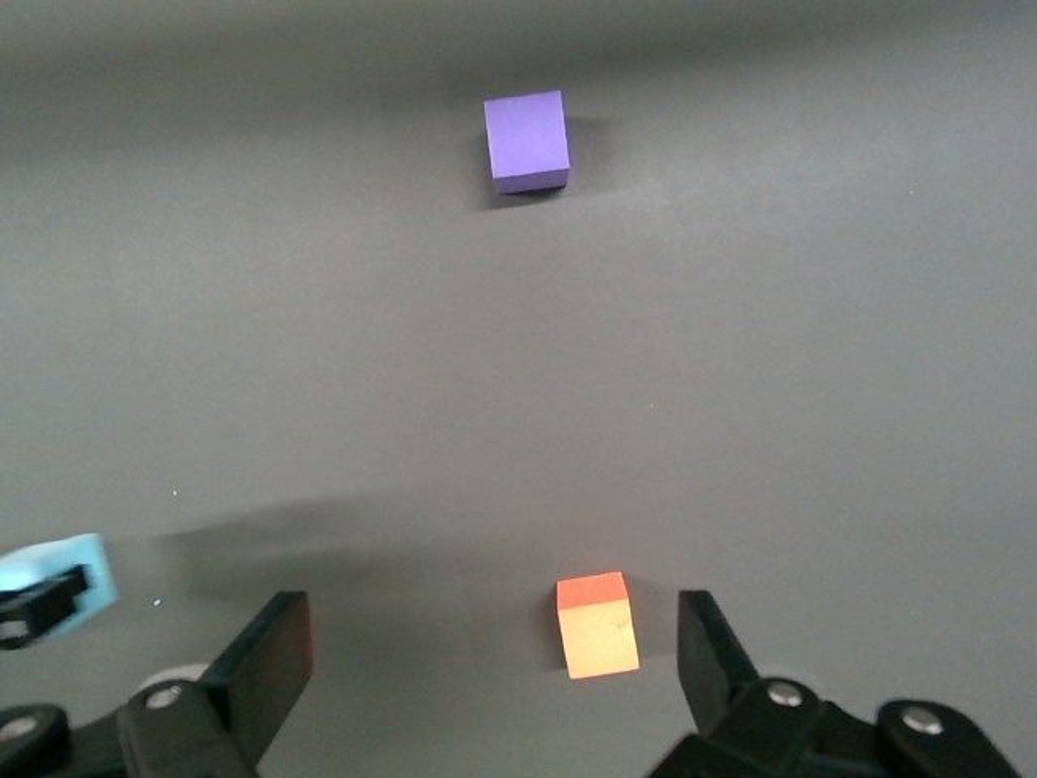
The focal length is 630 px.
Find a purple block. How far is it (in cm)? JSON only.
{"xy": [527, 140], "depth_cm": 48.6}
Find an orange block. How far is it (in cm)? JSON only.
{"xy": [595, 624], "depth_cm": 52.9}
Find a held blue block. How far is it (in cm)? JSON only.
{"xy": [96, 572], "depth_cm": 48.2}
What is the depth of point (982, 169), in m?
0.531
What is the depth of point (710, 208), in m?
0.544
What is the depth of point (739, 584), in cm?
57.7
